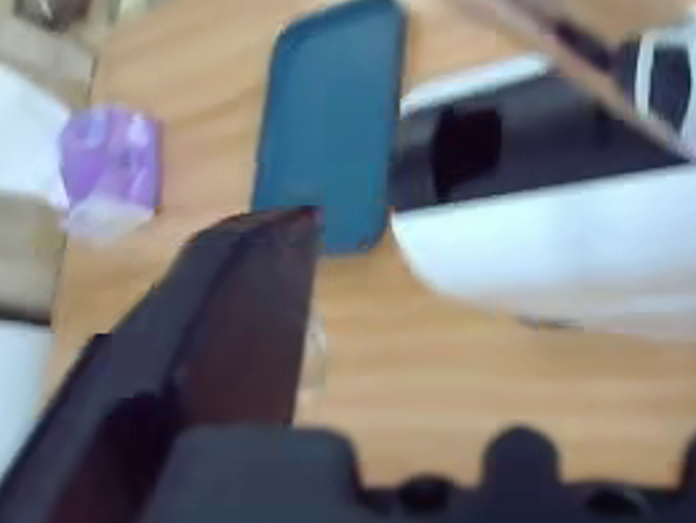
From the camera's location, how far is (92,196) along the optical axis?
87.6cm

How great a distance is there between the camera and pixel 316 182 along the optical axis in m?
0.724

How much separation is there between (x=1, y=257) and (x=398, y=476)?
2.709ft

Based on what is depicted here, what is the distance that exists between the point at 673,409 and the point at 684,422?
0.010 m

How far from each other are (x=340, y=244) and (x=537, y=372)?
228 millimetres

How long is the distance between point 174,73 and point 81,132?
11.8cm

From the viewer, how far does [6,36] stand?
1249mm

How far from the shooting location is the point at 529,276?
318 millimetres

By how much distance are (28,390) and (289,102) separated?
1.717 feet

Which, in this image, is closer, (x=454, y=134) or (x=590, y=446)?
(x=454, y=134)

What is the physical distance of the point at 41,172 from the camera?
0.881 m

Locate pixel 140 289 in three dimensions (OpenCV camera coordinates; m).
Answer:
(-0.211, 0.029, 0.892)

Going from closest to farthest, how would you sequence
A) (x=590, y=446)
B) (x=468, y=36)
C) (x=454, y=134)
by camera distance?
(x=454, y=134) < (x=590, y=446) < (x=468, y=36)

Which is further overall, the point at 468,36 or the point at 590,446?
the point at 468,36

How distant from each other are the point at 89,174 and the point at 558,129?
0.692 metres

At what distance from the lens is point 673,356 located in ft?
1.477

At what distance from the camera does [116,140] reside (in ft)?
2.955

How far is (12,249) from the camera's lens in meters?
1.228

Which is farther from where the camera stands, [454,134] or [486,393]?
[486,393]

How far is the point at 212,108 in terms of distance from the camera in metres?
0.871

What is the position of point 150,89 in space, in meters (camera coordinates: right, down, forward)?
(-0.220, -0.198, 0.971)

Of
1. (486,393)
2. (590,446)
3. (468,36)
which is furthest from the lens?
(468,36)

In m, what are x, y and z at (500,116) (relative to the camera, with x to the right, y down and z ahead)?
(0.058, -0.057, 0.302)
